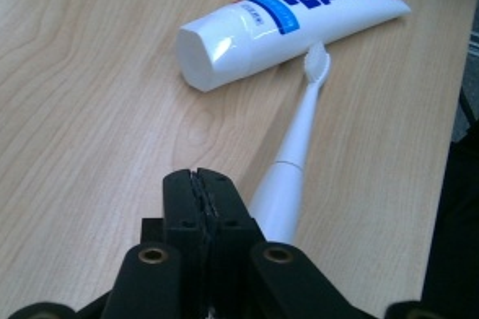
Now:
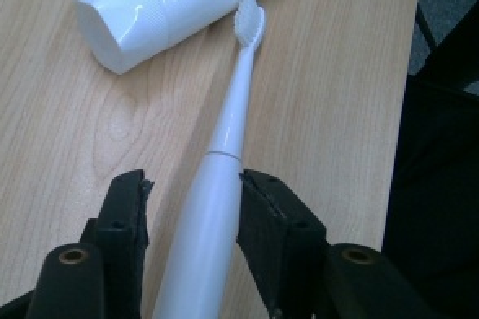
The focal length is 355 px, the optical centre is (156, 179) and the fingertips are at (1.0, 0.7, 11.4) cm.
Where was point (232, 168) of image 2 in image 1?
[296, 176]
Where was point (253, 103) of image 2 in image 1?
[314, 130]
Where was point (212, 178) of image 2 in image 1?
[278, 182]
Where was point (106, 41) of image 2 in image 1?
[200, 63]
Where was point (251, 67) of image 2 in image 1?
[316, 100]
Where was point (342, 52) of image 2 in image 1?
[395, 99]
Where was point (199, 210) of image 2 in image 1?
[267, 203]
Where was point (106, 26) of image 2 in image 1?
[205, 50]
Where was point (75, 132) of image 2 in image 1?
[160, 135]
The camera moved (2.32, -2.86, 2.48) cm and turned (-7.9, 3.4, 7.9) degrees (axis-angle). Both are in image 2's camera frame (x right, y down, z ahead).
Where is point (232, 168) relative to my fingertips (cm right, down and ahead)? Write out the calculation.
Match in image 1: (296, 176)
Lens distortion: small
Corrected for the turn = (296, 176) rotated by (7.9, -3.4, -7.9) degrees = (269, 110)
Parallax in y = 110 - 168 = -58 px
Pixels from centre = 110 - 179 = -69 px
Depth = (focal length * move down - pixels from centre * move ahead) / parallax = (355 * (-2.86) - (-69) * 2.48) / (-58) = (-1015.3 - (-171.12)) / (-58) = -844.18 / (-58) = 14.6 cm
Right of the camera = (x - centre x) * depth / focal length = (232 - 156) * 14.6 / 355 = 3.1 cm
Down from the camera = (y - centre y) * depth / focal length = (168 - 179) * 14.6 / 355 = -0.5 cm
Offset = (right, down, depth) - fingertips = (3.1, -0.5, 14.6) - (1.0, 0.7, 11.4) = (2.1, -1.2, 3.2) cm
If I closed now, would that point be between the fingertips? no
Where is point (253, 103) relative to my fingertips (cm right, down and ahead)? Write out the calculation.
Match in image 1: (314, 130)
Lens distortion: small
Corrected for the turn = (314, 130) rotated by (7.9, -3.4, -7.9) degrees = (283, 60)
Parallax in y = 60 - 103 = -43 px
Pixels from centre = 60 - 179 = -119 px
Depth = (focal length * move down - pixels from centre * move ahead) / parallax = (355 * (-2.86) - (-119) * 2.48) / (-43) = (-1015.3 - (-295.12)) / (-43) = -720.18 / (-43) = 16.7 cm
Right of the camera = (x - centre x) * depth / focal length = (253 - 156) * 16.7 / 355 = 4.6 cm
Down from the camera = (y - centre y) * depth / focal length = (103 - 179) * 16.7 / 355 = -3.6 cm
Offset = (right, down, depth) - fingertips = (4.6, -3.6, 16.7) - (1.0, 0.7, 11.4) = (3.6, -4.3, 5.3) cm
If I closed now, would that point be between the fingertips? no
